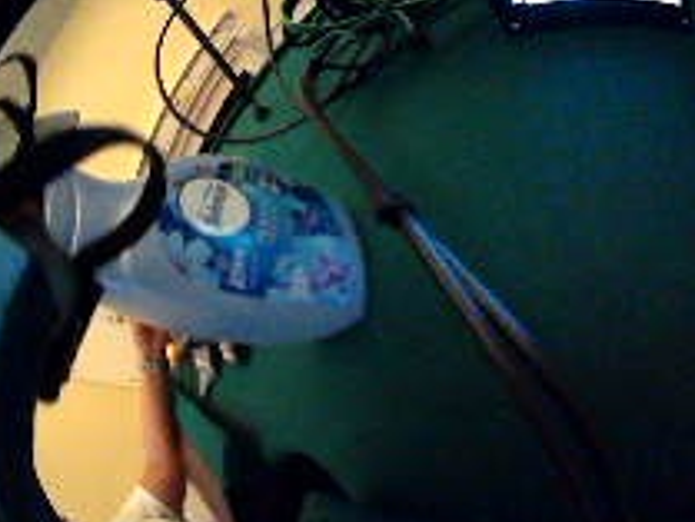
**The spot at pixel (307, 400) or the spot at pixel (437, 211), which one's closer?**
the spot at pixel (437, 211)

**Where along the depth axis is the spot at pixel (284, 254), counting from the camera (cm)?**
11.1 cm

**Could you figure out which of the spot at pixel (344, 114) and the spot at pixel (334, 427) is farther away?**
the spot at pixel (344, 114)

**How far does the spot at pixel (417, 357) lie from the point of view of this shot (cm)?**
11.2 cm

